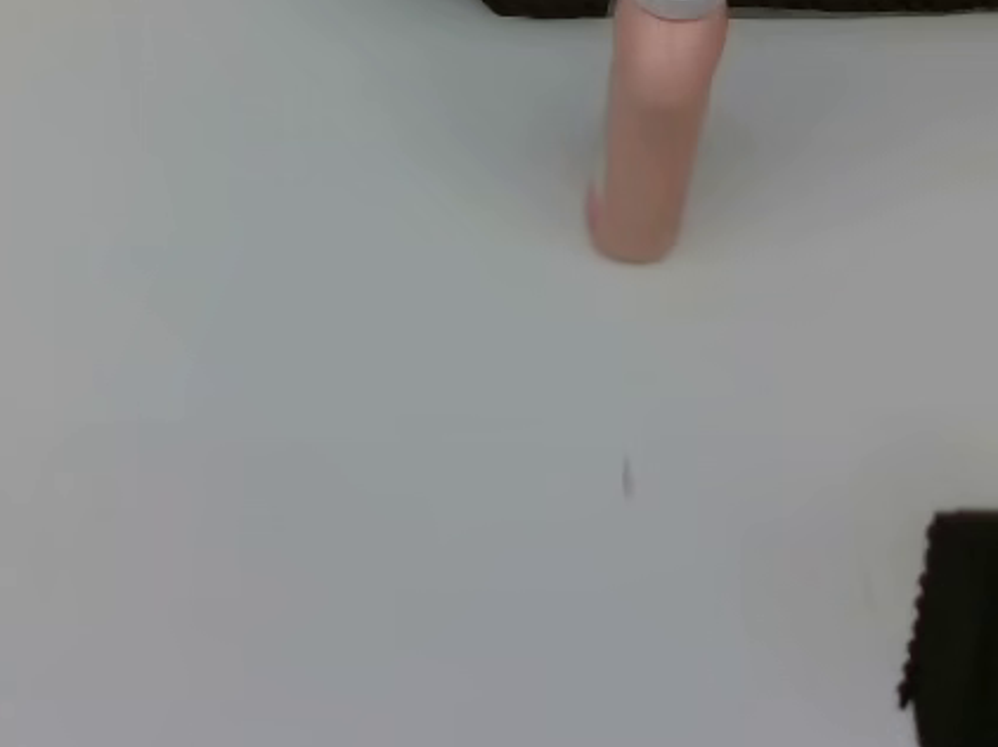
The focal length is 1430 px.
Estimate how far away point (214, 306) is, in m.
0.46
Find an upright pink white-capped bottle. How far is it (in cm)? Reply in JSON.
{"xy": [656, 102], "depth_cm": 41.1}
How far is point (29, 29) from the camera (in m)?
0.54
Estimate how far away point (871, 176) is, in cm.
49.2
